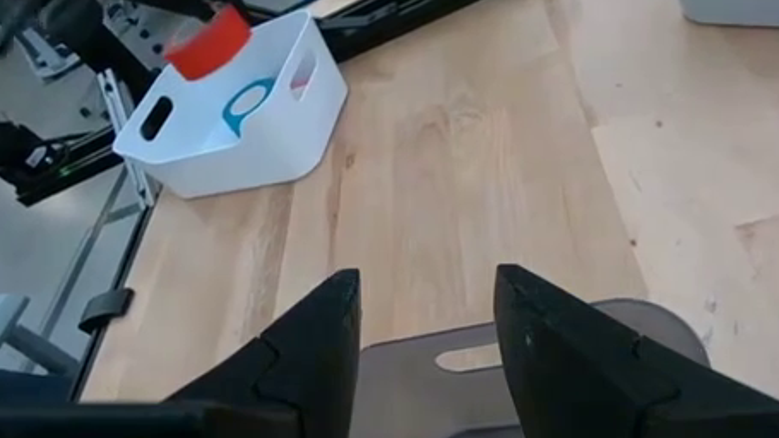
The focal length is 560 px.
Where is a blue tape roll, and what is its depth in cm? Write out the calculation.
Pixel: (250, 88)
Edge pixels: (229, 124), (263, 79)
Span in the image = √((263 − 229)² + (124 − 79)²) = 56 px
True span ≈ 5.6 cm
Distance from the camera = focal length × true span ÷ span in the image = 560 × 5.6 ÷ 56 = 56.0 cm
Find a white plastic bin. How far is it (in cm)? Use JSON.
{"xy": [264, 144], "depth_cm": 44.6}
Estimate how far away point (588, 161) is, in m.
0.338
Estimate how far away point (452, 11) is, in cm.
52.7
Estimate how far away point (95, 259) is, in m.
2.313
